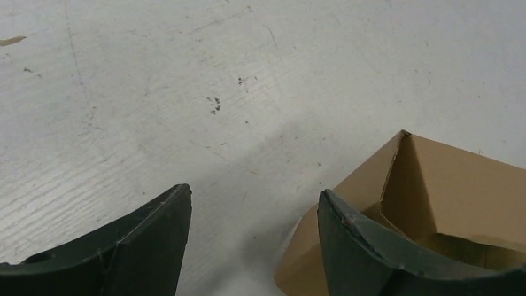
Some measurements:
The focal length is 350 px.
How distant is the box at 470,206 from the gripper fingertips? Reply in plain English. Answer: Around 9.3 centimeters, I'd say.
